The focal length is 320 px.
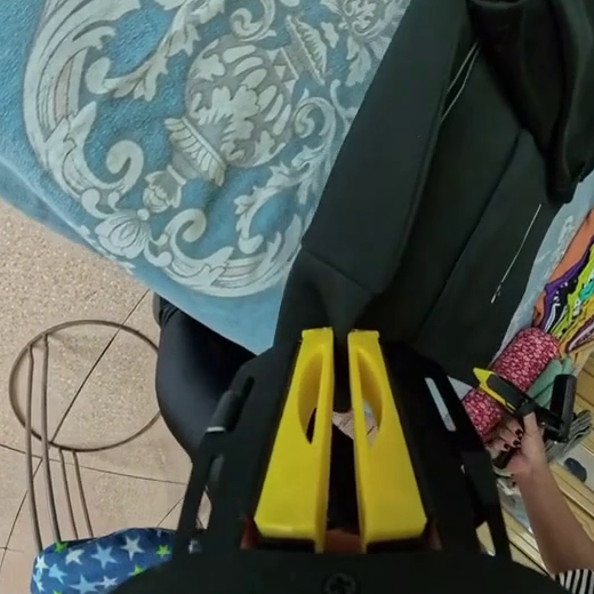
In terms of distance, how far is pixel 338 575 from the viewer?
4.2cm

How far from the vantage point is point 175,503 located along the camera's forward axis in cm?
172.8

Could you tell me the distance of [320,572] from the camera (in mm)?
43

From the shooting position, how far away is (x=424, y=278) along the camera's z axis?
531 mm

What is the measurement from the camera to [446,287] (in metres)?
0.57

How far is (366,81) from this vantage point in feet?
0.98
